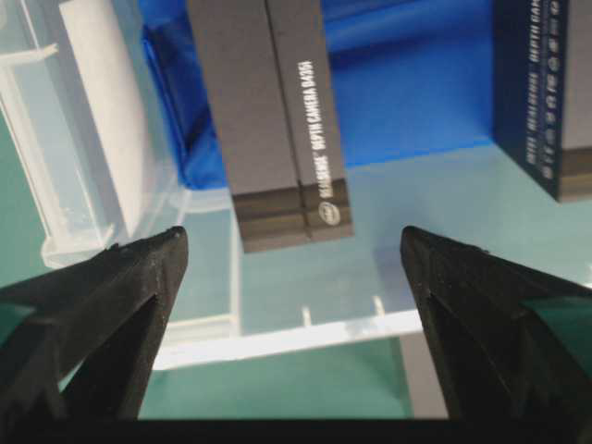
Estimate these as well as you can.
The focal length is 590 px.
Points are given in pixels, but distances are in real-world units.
(1) Distance between the spot at (493, 228) and the spot at (437, 45) please
A rough figure will do.
Solution: Going straight from the spot at (493, 228) to the spot at (437, 45) covers 0.11 m.
(2) need distance the spot at (71, 208) to the spot at (228, 414)
A rough figure will do.
Solution: distance from the spot at (71, 208) to the spot at (228, 414) is roughly 0.31 m
(3) So how far away from us is the spot at (228, 414) in this picture? A rough figure will do.
Solution: The spot at (228, 414) appears at a camera distance of 0.47 m.
(4) So how far away from us is the spot at (548, 319) in this picture? A rough figure will do.
Solution: The distance from the camera to the spot at (548, 319) is 0.09 m.
(5) Does the spot at (71, 208) appear deeper in the image than the spot at (437, 45)? Reply YES or NO.
Solution: NO
(6) Find out if the spot at (238, 83) is farther than 0.1 m from the camera
Reply YES or NO.
Solution: YES
(7) Using depth, how far is the spot at (238, 83) from the spot at (74, 227)? A rough figure will do.
Solution: Going straight from the spot at (238, 83) to the spot at (74, 227) covers 0.09 m.
(8) Depth of the spot at (74, 227) from the viewer? A rough figure will do.
Solution: The distance between the lens and the spot at (74, 227) is 0.22 m.
